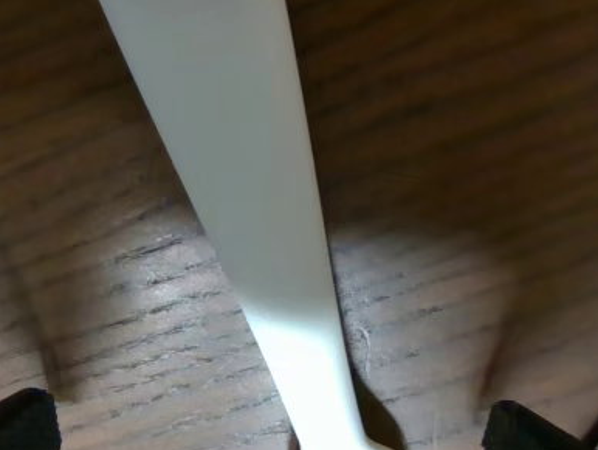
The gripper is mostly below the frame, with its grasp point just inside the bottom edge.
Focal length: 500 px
What's the distance between the gripper's fingertips and the white handle at 200,22? [m] No need to be exact. Answer in JSON.
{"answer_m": 0.07}
